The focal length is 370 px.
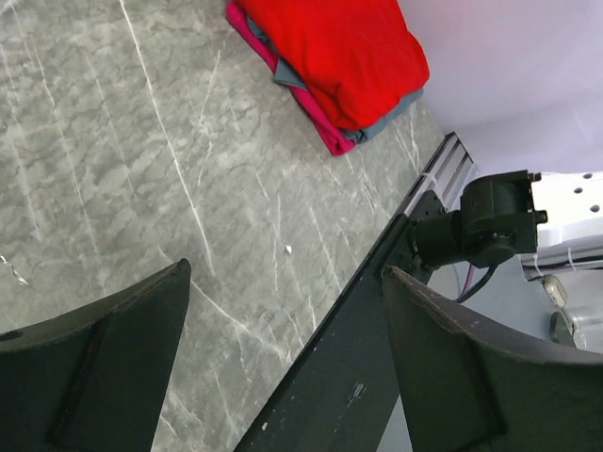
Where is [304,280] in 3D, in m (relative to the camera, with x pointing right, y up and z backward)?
(0.004, -0.049, -0.354)

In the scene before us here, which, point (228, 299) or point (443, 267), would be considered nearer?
point (228, 299)

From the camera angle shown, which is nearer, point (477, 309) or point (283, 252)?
point (283, 252)

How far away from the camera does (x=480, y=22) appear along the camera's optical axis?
0.551 metres

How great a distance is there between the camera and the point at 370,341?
0.382 m

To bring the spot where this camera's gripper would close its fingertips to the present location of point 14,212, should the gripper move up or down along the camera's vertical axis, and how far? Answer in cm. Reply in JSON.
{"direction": "up", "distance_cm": 2.8}

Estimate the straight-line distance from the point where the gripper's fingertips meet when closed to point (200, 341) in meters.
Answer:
0.158

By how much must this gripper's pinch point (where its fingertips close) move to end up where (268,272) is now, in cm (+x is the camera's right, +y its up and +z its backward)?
(-2.3, -2.2, -18.0)

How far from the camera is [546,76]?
0.550 m

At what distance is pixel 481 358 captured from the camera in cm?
6.8

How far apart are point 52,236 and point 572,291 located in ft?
3.014

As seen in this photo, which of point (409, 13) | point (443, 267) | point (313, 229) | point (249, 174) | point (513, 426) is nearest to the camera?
point (513, 426)

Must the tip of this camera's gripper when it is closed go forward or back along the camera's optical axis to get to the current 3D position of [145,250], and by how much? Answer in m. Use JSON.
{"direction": "forward", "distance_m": 0.118}

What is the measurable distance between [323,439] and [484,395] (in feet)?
0.953

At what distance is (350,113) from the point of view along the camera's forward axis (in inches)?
15.29

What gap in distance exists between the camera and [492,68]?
22.78 inches

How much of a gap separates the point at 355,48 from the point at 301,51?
86 mm

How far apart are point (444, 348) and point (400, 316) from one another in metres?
0.036

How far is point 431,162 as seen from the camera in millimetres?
584

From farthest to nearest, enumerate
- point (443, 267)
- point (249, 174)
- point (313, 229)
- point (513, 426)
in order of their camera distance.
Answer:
point (443, 267) → point (313, 229) → point (249, 174) → point (513, 426)

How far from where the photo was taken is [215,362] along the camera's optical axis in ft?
0.910

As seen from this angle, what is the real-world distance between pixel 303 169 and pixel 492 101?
408 mm

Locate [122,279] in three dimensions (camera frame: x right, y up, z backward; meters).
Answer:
(-0.122, -0.035, -0.252)

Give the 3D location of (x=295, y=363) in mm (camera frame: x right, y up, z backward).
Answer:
(-4, -120, -327)

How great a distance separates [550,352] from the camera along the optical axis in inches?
2.54

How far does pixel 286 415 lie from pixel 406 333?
224mm

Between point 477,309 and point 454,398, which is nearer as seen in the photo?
point 454,398
